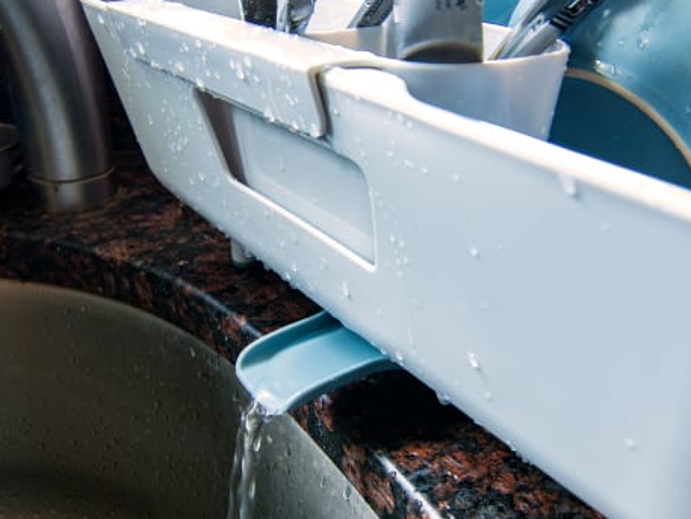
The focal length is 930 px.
[request] Not the pixel distance, the real one: how far is the point at x=626, y=70 from the faucet base at pixel x=74, y=192 in mm? No need to be exact. Reply in plain English.
[reply] Going straight from the point at x=626, y=70 to the faucet base at pixel x=74, y=192 covers 392 millimetres.
[request] Not the pixel distance, the real one: how far is the point at x=656, y=5 from the point at x=37, y=303 in mm? No need to be exact. Reply in plain English.
[reply] Going straight from the point at x=656, y=5 to the point at x=37, y=303 covers 421 millimetres.
[request] distance camera the faucet base
I need it in mm. No need to be exact. Reply in plain English.
[reply] Seen from the camera, the faucet base lies at a depth of 609 millimetres.
[request] camera to the point at x=656, y=5 distance pls
I need it in mm. No need to be exact. Reply in plain English.
[reply] The point at x=656, y=5 appears at a camera distance of 339 millimetres.
[request] Give me the range from the camera to the point at x=626, y=70. I need it in mm. No need to be exact. Reply in plain English.
[reply] The point at x=626, y=70 is at a depth of 345 millimetres.
[request] depth from camera for the point at x=649, y=43
I need it in mm. No need to be exact. Reply in plain English.
[reply] The distance from the camera to the point at x=649, y=43 comes out to 338 millimetres.
[request] Give me the depth of the point at x=37, y=303. I need it in mm. No need to be exact. Reply in plain English.
[reply] The point at x=37, y=303 sits 589 millimetres from the camera.
